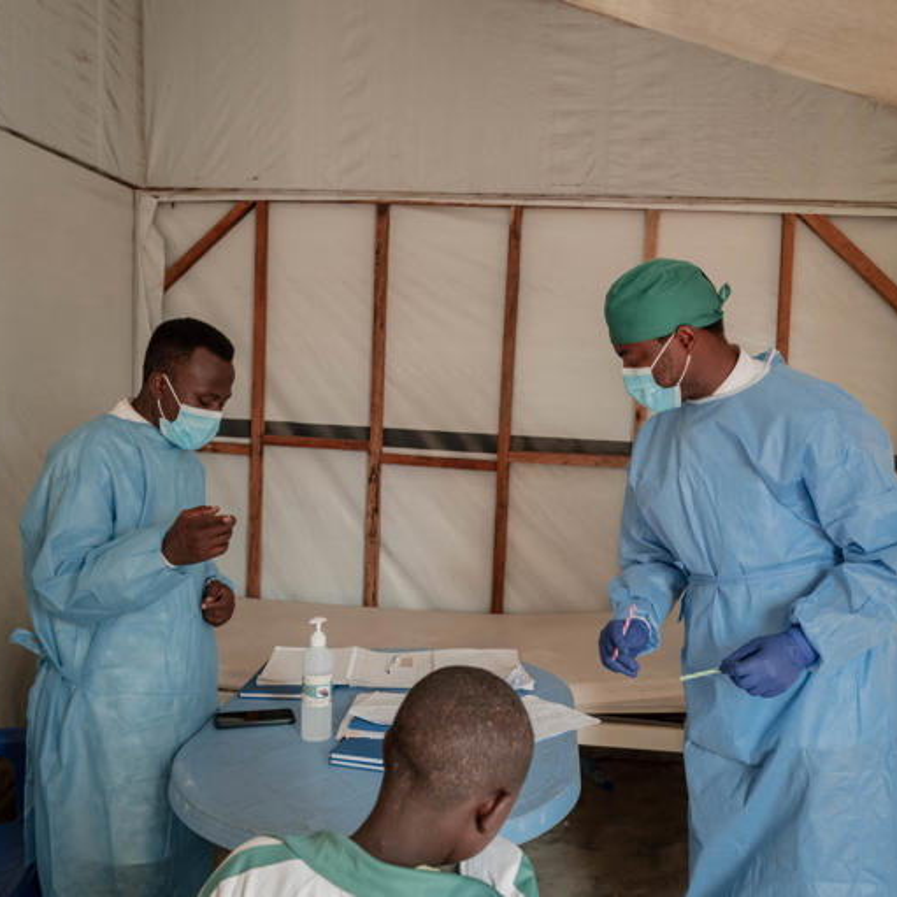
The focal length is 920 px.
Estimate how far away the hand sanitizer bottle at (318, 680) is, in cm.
178.6
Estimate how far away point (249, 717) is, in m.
1.887
